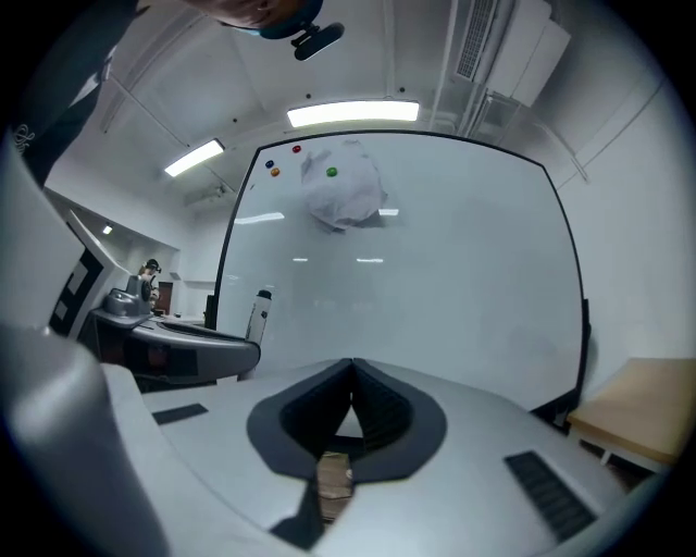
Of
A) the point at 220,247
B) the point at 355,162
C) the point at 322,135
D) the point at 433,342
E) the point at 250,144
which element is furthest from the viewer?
the point at 220,247

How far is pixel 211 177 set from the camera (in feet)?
6.921

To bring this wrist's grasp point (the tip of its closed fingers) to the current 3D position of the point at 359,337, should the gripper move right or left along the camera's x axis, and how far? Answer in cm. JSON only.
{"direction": "right", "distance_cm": 2.7}

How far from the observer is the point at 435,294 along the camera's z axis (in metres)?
0.334

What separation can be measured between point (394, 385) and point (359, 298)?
0.284m

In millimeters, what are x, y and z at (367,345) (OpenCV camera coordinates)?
(36, 141, 331)

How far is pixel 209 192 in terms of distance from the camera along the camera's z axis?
7.850 ft

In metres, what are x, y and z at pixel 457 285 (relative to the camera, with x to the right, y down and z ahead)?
(0.242, 0.015, 0.332)

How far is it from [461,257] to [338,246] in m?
0.293

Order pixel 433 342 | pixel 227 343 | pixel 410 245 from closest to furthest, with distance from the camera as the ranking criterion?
pixel 227 343 → pixel 433 342 → pixel 410 245

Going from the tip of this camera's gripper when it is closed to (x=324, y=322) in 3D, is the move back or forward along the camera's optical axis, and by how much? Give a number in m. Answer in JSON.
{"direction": "forward", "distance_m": 0.244}

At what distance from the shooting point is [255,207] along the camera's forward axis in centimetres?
44.1

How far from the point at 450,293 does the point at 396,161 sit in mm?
399

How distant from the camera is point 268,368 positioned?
34.4 cm

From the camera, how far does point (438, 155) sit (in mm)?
408

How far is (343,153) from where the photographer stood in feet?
1.417

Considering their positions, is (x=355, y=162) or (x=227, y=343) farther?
(x=355, y=162)

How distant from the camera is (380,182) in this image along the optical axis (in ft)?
1.130

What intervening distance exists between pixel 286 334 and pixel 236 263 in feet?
0.818

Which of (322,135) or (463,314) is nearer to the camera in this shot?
(463,314)

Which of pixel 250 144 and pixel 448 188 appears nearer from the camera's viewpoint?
pixel 448 188

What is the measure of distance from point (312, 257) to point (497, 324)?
47.1cm

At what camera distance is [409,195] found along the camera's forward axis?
38.8cm

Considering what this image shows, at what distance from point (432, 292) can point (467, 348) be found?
0.153 meters

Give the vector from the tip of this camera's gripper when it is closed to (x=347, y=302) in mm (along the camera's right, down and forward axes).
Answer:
(2, 0, 246)

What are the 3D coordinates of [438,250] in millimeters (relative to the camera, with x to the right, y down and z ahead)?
(207, -65, 352)

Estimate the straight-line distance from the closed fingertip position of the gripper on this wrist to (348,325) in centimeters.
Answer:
24.1
